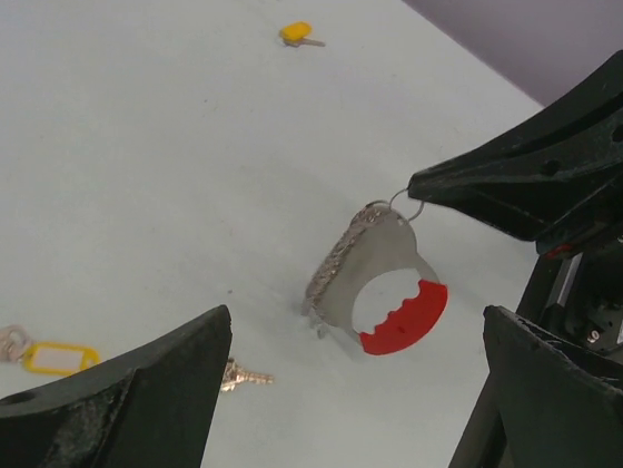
Determine the axial distance between the fingertips and the yellow-tagged key at (48, 357). Answer in cm. Answer: 6.8
State whether the yellow-tagged key at (48, 357) appears left or right of the gripper. Answer: left
